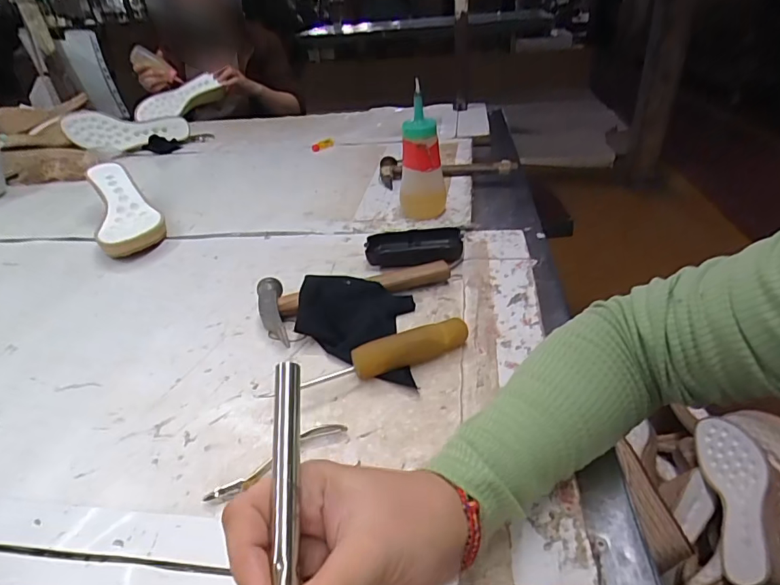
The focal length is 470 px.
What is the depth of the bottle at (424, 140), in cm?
64.0
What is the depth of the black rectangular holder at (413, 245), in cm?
56.4
